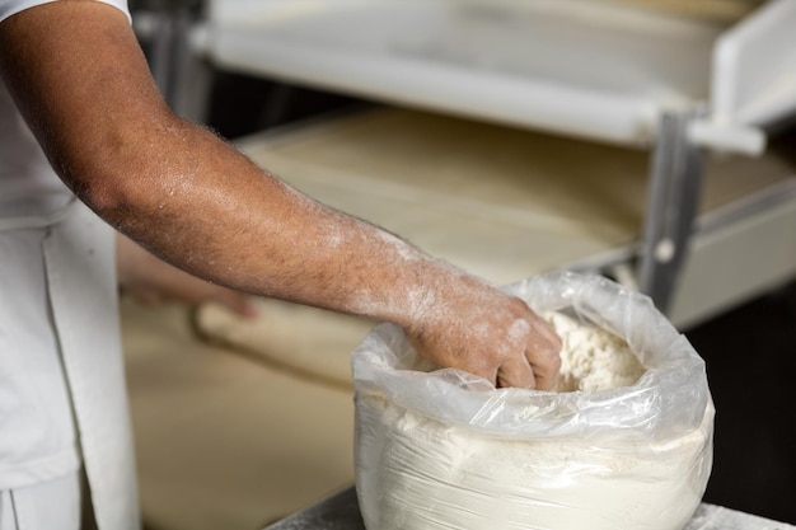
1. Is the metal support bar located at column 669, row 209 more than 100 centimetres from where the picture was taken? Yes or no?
Yes
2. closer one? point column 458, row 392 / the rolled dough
Point column 458, row 392
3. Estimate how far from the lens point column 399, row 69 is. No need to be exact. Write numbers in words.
Two hundred sixty-two centimetres
